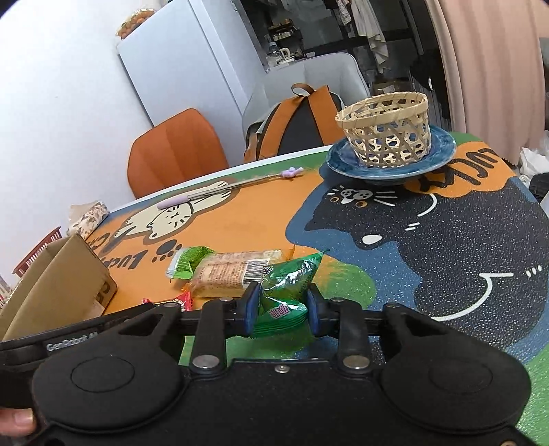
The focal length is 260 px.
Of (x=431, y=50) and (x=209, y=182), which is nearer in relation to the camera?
(x=209, y=182)

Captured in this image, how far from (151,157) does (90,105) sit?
410 millimetres

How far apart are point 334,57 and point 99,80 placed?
1047 mm

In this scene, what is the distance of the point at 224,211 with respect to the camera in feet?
1.20

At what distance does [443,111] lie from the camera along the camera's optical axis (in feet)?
4.01

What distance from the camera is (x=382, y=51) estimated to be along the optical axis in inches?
71.45

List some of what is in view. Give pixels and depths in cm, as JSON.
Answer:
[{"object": "green snack bag", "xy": [290, 285], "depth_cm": 12.9}, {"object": "green wrapper", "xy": [189, 259], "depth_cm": 24.2}, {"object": "blue plate", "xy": [443, 151], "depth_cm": 22.8}, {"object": "woven basket", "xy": [386, 134], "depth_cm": 22.8}, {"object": "biscuit pack", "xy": [230, 271], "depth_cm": 21.1}]

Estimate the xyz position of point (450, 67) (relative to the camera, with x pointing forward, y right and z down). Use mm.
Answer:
(937, 890, -841)

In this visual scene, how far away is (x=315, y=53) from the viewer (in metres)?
2.50

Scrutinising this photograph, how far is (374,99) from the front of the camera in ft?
0.98

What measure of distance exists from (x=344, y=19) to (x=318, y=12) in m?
0.94

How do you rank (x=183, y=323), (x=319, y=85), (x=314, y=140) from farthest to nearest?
(x=319, y=85) → (x=314, y=140) → (x=183, y=323)

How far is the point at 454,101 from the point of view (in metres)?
1.06

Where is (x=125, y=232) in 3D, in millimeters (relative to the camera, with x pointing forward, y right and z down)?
(471, -330, 14)

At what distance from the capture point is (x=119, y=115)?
3.172ft

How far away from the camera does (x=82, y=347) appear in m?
0.05

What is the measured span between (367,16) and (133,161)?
216.2 centimetres

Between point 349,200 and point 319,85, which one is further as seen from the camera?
point 319,85
